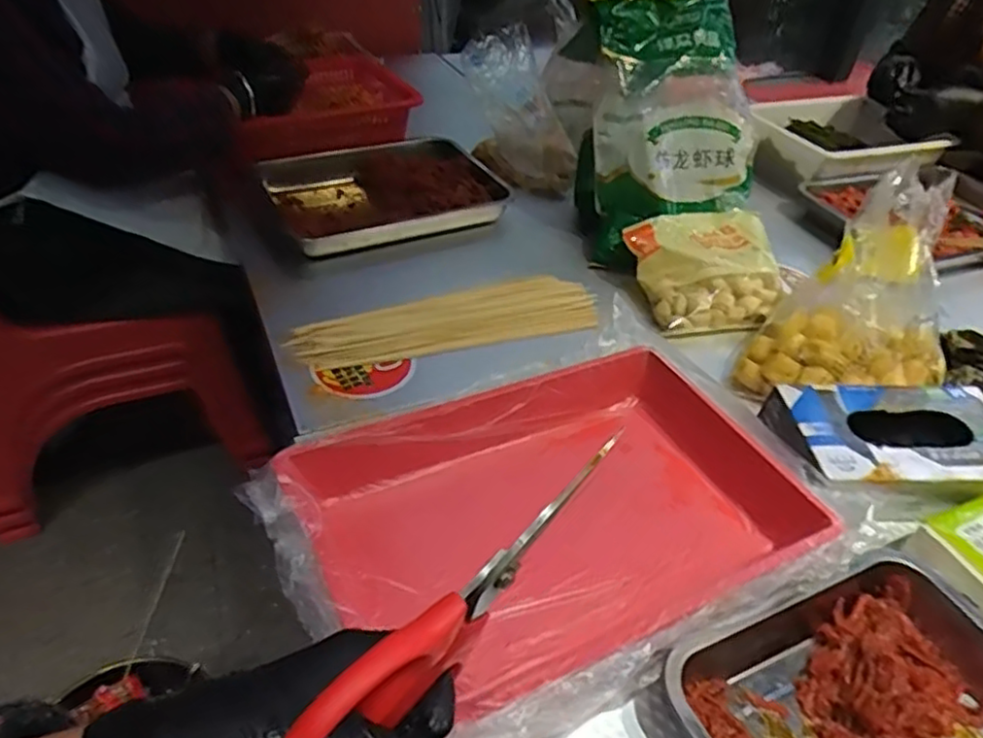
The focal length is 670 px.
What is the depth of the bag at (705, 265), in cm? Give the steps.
Edges: (636, 278), (783, 279)
Actual size ≈ 19.2 cm
Size in pixels = √((783 − 636)² + (279 − 278)²) = 147 px
Distance = focal length × actual size / size in pixels = 670 × 19.2 / 147 = 87.5 cm
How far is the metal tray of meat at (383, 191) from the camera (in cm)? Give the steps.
Edges: (278, 213), (503, 180)
Actual size ≈ 34.2 cm
Size in pixels = √((503 − 278)² + (213 − 180)²) = 227 px
Distance = focal length × actual size / size in pixels = 670 × 34.2 / 227 = 100.9 cm
